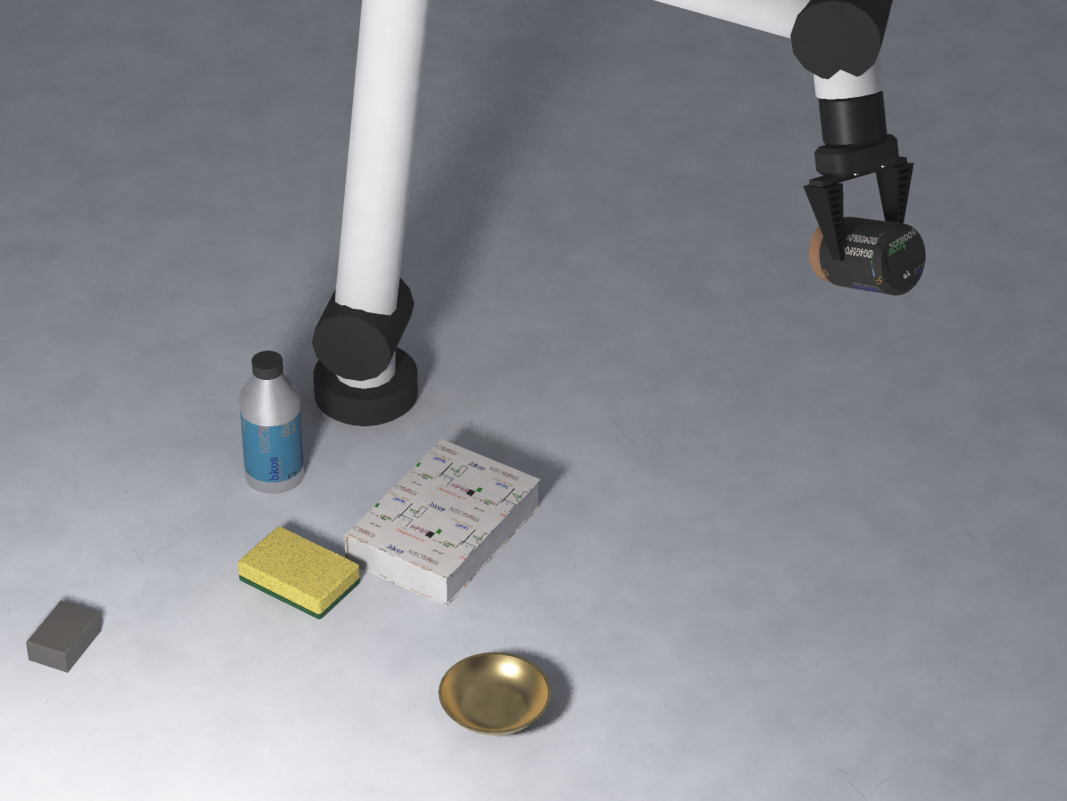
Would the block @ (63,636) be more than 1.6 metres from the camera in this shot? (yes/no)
Yes.

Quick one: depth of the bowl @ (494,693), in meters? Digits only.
2.24

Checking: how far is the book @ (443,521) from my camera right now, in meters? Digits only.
2.37

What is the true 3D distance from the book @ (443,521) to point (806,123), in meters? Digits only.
0.89

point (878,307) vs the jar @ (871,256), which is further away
point (878,307)

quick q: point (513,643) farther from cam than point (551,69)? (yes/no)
No.

